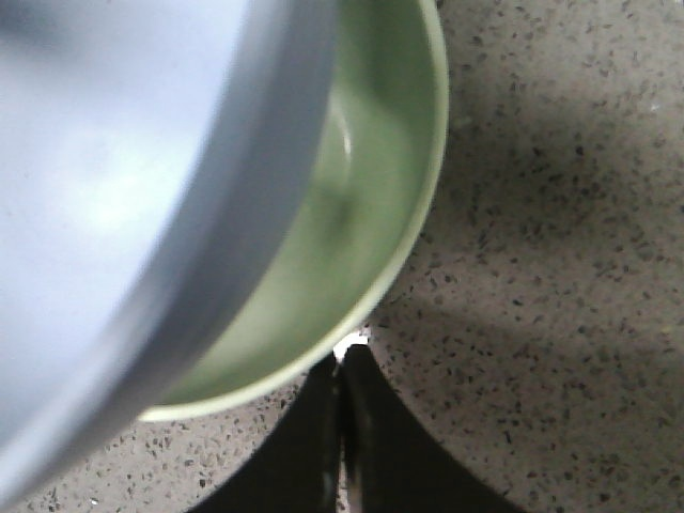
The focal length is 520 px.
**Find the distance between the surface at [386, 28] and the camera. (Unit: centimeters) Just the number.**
12.3

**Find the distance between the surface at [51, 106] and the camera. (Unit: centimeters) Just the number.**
13.0

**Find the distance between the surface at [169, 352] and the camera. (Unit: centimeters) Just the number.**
6.2

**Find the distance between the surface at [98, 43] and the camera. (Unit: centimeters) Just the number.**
12.6

